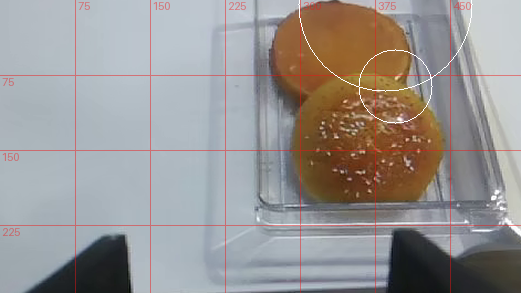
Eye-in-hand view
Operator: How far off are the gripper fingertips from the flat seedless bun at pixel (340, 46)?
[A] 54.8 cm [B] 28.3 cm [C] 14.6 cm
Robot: [B] 28.3 cm
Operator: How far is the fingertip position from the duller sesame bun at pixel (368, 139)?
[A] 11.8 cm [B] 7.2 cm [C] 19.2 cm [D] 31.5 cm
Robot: [C] 19.2 cm
